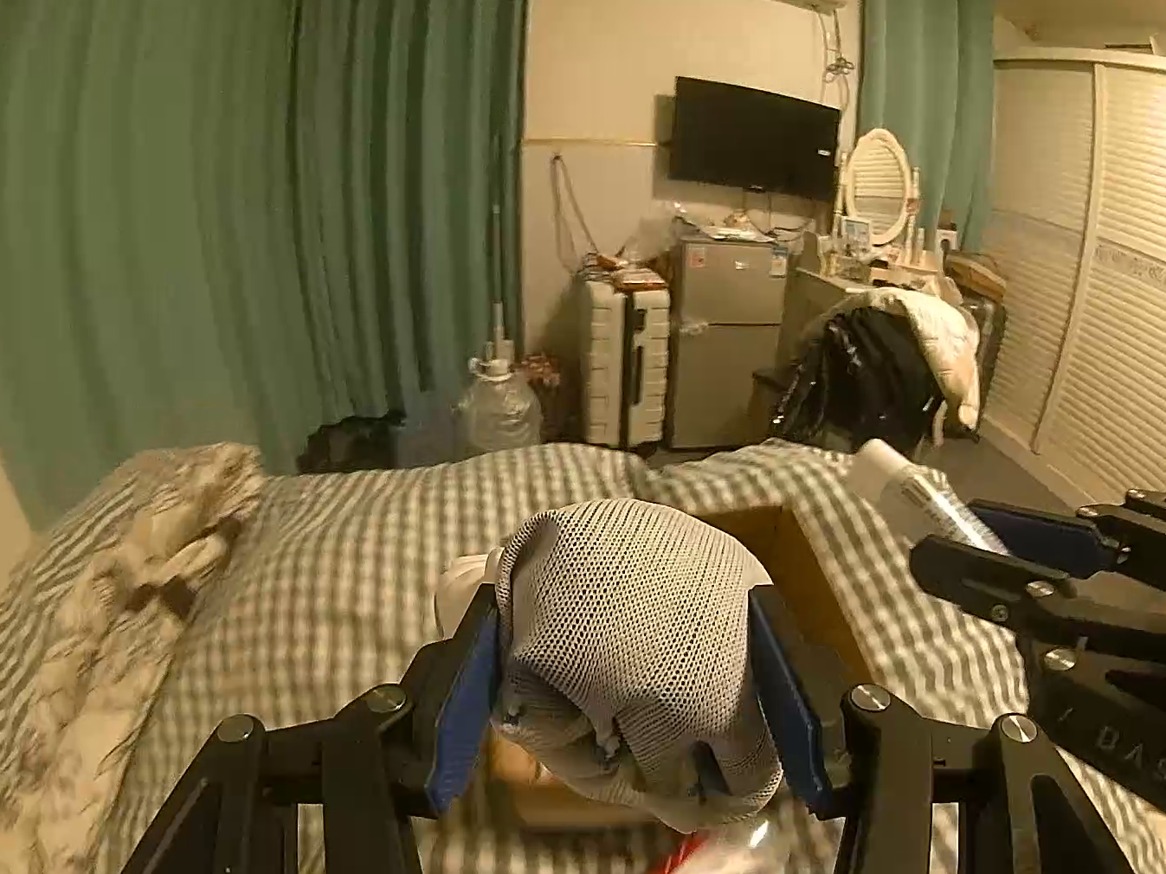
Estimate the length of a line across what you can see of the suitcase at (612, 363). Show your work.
True size ~ 29.7 cm
Edge pixels: (581, 363), (667, 363)
Size in pixels = 667 - 581 = 86 px
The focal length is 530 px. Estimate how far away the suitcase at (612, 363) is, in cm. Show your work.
Distance from the camera = focal length * true size / size in pixels = 530 * 29.7 / 86 = 183.0 cm
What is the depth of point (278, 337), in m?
1.595
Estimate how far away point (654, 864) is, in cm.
27.7
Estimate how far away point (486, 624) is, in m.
0.092
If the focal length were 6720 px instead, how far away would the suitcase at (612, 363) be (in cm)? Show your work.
Distance from the camera = focal length * true size / size in pixels = 6720 * 29.7 / 86 = 2320.7 cm
